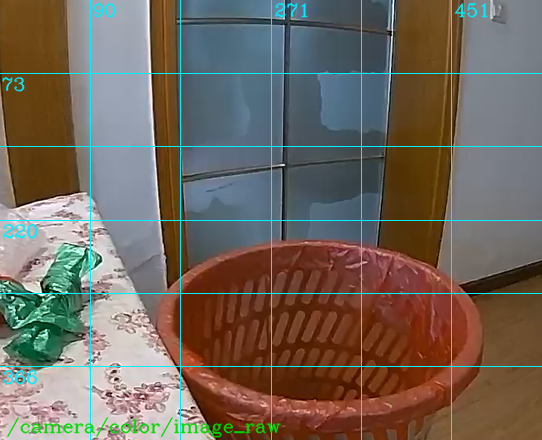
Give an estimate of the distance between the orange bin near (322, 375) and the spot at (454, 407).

3.2 ft

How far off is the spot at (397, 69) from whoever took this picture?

5.7 ft

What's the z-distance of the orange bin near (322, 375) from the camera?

1.9 ft

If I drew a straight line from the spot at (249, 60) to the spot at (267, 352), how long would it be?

4.0 ft

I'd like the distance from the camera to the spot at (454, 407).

4.3 ft

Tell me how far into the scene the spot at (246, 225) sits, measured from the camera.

5.7 ft

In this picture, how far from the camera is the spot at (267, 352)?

1.8 ft

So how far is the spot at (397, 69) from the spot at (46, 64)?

4.1 ft

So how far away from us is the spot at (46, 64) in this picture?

3.2 ft

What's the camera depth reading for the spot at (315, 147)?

5.8 ft

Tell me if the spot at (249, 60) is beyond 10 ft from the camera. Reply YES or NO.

NO

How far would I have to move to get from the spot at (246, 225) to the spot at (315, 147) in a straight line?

1.3 ft

